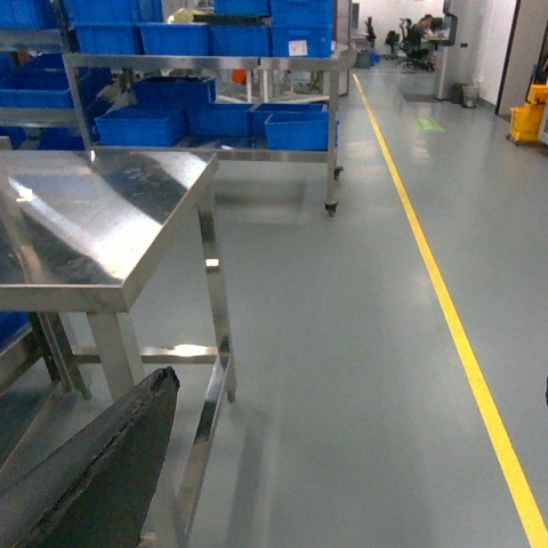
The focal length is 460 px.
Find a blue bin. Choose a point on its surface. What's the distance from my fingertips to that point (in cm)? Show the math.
Where the fingertips would meet: pixel (359, 388), depth ≈ 10.1 cm
Blue bin: pixel (233, 40), depth ≈ 251.7 cm
Ahead = object depth - fingertip depth = 251.7 - 10.1 = 241.6 cm
Right of the fingertips ≈ -48.0 cm
Down from the fingertips ≈ -136.9 cm
Total distance = √(ahead² + right² + down²) = √(241.6² + (-48.0)² + (-136.9)²) = 281.8 cm
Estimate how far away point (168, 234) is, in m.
0.717
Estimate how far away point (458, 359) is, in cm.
165.3
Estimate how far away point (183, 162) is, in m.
1.011
